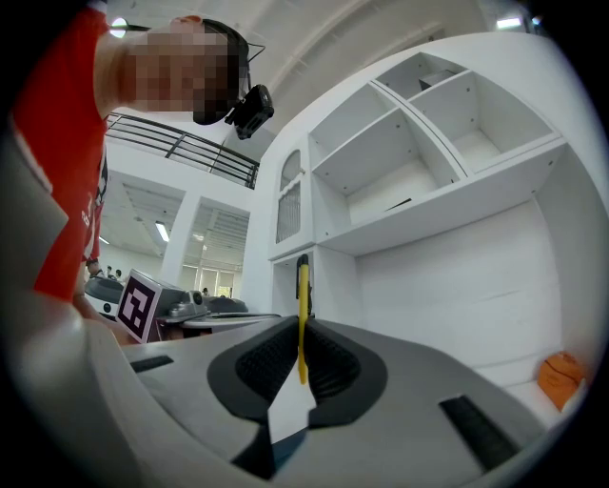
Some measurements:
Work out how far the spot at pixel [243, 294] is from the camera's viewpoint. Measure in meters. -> It's 1.50 m away.
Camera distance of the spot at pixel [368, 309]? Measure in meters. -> Close to 0.47 m.
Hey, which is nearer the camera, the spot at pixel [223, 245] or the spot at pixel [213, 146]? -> Going with the spot at pixel [213, 146].
